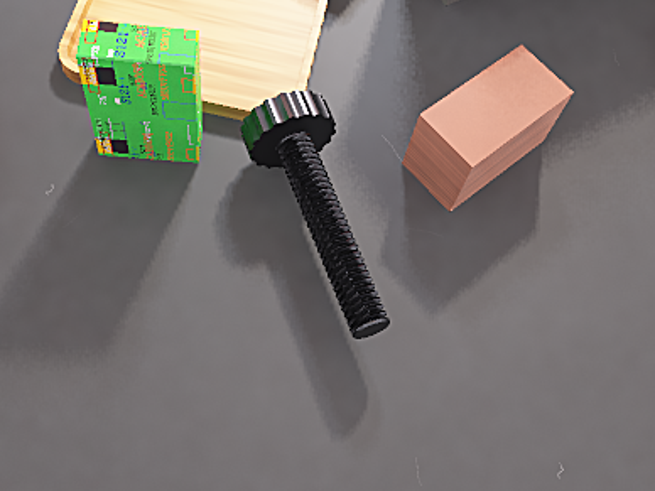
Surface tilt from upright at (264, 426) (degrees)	90 deg
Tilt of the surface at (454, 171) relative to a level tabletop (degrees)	90 deg
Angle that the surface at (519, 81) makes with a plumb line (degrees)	90 deg
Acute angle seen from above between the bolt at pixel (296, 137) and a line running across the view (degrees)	69 deg
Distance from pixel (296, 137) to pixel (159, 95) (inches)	2.8 inches
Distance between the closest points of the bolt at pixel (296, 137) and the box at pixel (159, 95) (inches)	0.8 inches
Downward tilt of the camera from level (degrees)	63 deg
